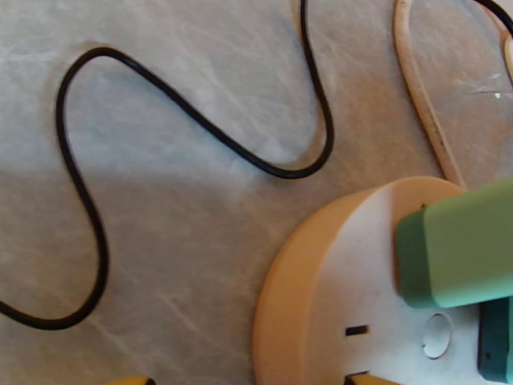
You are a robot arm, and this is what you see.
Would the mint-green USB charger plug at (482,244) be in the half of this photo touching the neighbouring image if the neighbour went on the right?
Yes
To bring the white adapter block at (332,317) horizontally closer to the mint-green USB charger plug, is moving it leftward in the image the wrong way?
Yes
